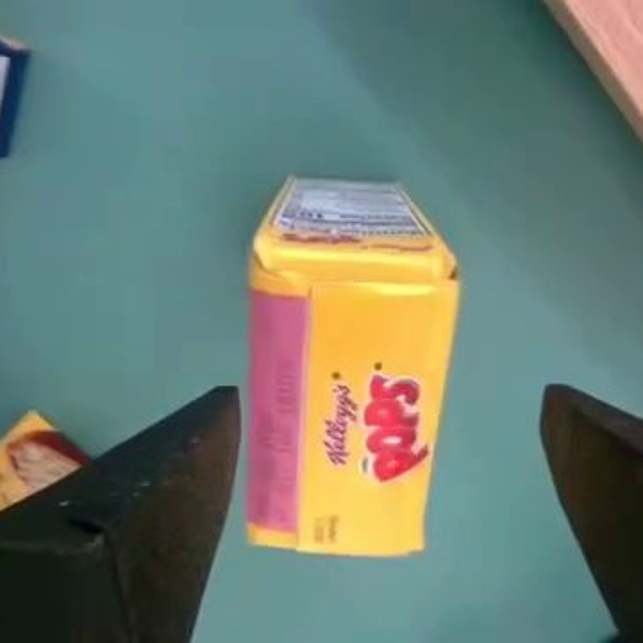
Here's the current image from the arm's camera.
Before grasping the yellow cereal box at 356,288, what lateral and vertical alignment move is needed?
0.9 centimetres left and 2.2 centimetres up.
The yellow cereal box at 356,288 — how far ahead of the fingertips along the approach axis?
About 1.0 centimetres.
